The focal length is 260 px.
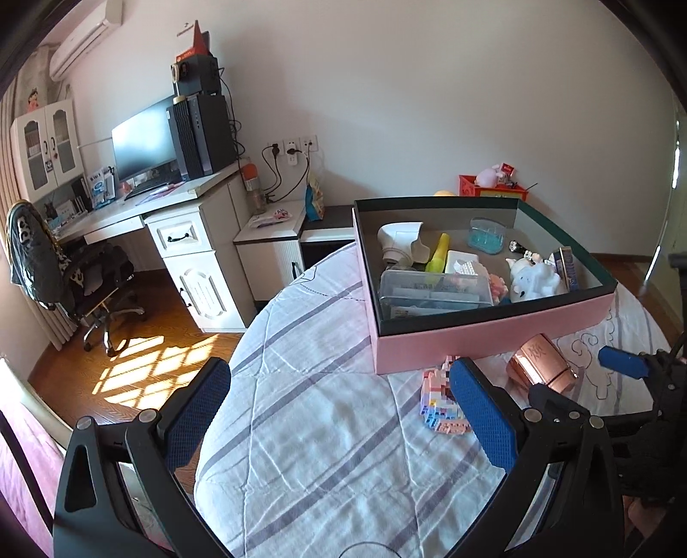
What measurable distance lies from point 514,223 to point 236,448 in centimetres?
48.3

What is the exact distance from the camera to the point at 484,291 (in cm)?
18.9

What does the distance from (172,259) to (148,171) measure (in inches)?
28.91

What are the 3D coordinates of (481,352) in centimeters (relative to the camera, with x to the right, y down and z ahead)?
(12.0, 5.8, 19.3)

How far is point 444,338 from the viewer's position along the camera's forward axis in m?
0.18

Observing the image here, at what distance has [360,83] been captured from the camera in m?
0.99

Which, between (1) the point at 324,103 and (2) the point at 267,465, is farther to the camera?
(1) the point at 324,103

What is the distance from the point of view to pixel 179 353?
1153 millimetres

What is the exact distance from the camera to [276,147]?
118.6 cm

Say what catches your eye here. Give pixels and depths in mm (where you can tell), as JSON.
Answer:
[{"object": "quilt", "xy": [321, 429], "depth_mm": 164}, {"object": "office chair", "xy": [64, 274]}, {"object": "desk", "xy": [142, 206], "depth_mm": 825}]

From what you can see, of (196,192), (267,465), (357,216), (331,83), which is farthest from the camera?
(331,83)

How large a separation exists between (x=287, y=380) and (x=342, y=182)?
1252 millimetres

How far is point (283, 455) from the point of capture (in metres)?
0.15

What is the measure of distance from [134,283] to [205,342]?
117.8 cm

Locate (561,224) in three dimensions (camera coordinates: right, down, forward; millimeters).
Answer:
(1529, -401, 1295)

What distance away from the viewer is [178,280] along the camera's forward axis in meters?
1.04

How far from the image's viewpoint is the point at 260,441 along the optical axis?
15.8 cm

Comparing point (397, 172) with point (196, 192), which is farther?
point (397, 172)
